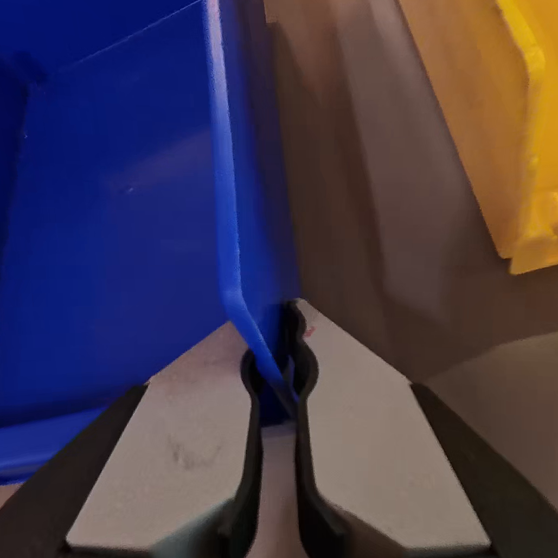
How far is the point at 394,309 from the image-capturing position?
0.194m

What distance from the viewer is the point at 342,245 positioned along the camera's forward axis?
8.49 inches

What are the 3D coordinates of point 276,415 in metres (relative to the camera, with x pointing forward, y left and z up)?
(0.124, 0.001, -0.041)

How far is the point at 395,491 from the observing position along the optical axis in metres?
0.067

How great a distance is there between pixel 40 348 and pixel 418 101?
0.772ft

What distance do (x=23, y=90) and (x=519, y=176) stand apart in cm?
32.7

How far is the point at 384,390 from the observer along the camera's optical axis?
0.298ft

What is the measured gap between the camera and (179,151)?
0.829 ft

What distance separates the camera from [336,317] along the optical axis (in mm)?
200

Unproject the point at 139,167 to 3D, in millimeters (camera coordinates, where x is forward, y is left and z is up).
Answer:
(258, 78, 59)

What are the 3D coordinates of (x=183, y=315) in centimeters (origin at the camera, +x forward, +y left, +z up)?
(20.8, 4.6, -1.9)

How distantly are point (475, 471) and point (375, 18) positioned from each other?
27.2 cm

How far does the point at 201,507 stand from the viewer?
2.53 inches

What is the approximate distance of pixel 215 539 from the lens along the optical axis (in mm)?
64

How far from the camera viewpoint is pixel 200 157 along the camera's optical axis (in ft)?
0.804
